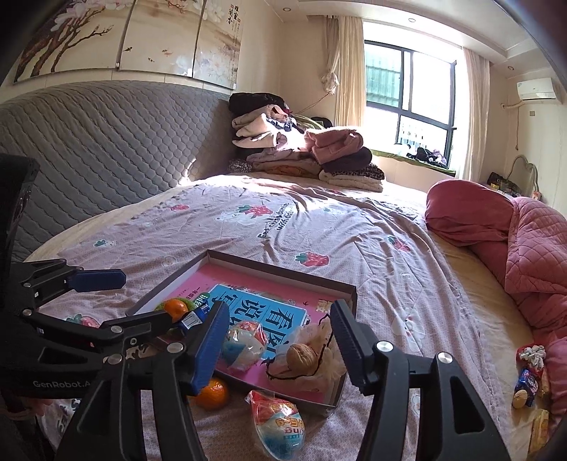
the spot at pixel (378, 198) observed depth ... 97.7 centimeters
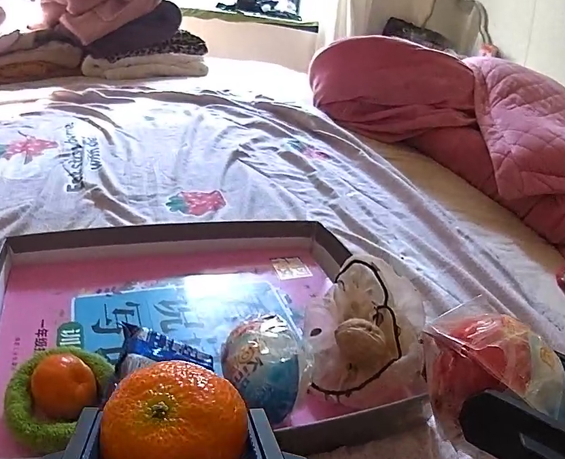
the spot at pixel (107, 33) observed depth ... 103.5 centimeters
